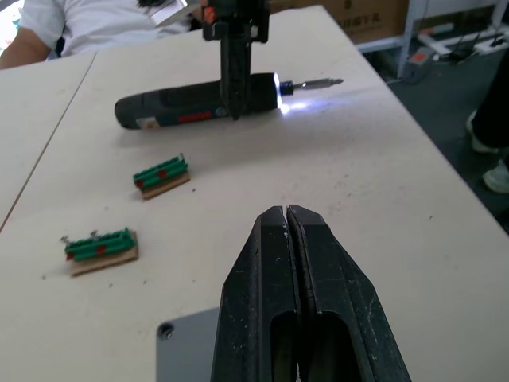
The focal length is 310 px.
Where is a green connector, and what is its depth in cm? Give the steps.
Position in the image: (173, 167)
Endpoints: (135, 184), (185, 162)
Span in pixels = sqrt((185 - 135)^2 + (184 - 162)^2) = 55 px
Real span: about 4.7 cm
Depth = focal length * real span / span in pixels = 310 * 4.7 / 55 = 26.5 cm
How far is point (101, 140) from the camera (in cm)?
35.6
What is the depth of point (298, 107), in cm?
34.1
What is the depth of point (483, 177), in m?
0.981
